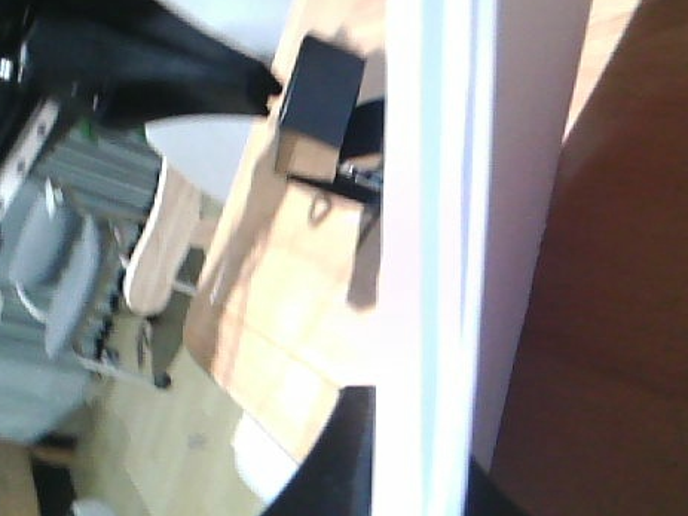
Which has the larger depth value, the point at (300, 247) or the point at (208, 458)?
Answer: point at (208, 458)
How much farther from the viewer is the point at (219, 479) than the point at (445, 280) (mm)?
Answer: 1842
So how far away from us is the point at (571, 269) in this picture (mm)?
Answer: 226
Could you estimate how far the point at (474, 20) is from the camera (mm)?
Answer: 71
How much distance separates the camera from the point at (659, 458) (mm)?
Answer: 182
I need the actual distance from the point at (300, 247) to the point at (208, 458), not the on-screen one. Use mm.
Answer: 1741
